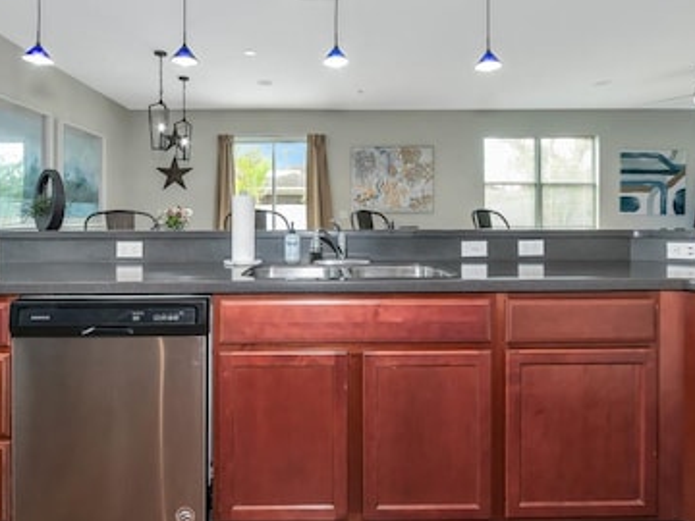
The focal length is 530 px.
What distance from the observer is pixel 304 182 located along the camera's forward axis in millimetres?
7684

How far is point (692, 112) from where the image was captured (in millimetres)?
7936

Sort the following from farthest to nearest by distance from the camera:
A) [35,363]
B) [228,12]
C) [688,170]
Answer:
[688,170], [228,12], [35,363]

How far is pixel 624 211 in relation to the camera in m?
8.00

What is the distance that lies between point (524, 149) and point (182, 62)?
6361 mm

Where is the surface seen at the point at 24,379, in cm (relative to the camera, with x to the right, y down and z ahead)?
(-106, 38, 170)

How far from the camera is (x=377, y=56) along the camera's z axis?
5.06 metres

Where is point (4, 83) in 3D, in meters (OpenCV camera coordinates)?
(-3.02, -1.55, 4.40)

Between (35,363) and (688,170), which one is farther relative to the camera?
(688,170)

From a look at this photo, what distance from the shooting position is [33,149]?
498 centimetres

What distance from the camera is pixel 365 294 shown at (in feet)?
5.86

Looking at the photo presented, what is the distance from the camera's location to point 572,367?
1859 mm

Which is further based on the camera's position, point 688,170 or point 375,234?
point 688,170

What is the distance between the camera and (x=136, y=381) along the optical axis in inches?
68.3

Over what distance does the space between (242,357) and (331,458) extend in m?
0.45

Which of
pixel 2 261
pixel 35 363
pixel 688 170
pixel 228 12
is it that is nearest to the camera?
pixel 35 363

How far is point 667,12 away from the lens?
407 centimetres

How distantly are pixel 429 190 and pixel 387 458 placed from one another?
20.6 feet

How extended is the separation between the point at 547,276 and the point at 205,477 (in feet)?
4.47

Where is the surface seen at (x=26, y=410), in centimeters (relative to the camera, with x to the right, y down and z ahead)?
(-105, 48, 171)

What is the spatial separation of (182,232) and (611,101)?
22.4ft

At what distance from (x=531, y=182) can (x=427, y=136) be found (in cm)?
171

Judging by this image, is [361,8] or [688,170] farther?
[688,170]
